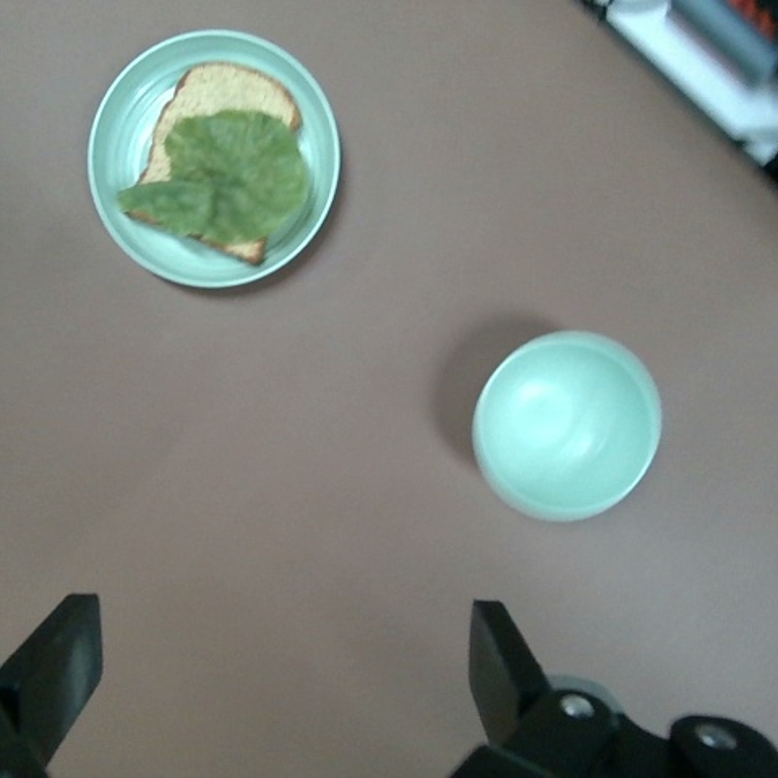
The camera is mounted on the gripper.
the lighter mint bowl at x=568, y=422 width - 14.2cm.
